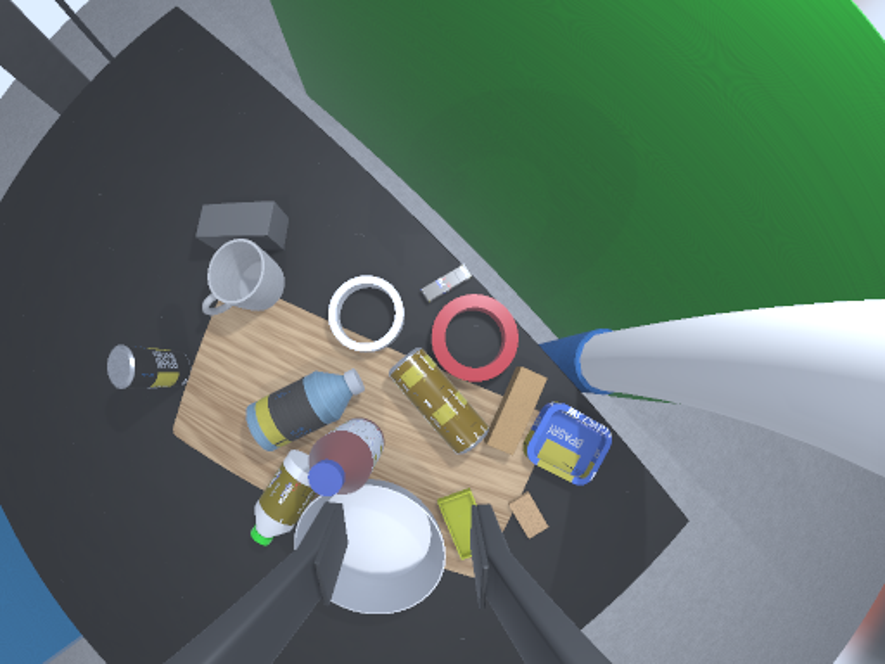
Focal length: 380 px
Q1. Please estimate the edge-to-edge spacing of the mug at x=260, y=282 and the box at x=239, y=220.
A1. 0.4in.

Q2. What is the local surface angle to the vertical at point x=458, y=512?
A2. 90°.

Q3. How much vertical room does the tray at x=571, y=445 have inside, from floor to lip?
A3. 0.6in.

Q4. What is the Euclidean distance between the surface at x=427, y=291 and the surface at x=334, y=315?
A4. 4.8in.

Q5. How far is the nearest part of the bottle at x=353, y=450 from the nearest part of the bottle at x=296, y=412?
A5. 0.3in.

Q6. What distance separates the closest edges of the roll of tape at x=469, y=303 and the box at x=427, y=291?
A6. 0.6in.

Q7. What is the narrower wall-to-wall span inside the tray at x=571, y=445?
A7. 2.7in.

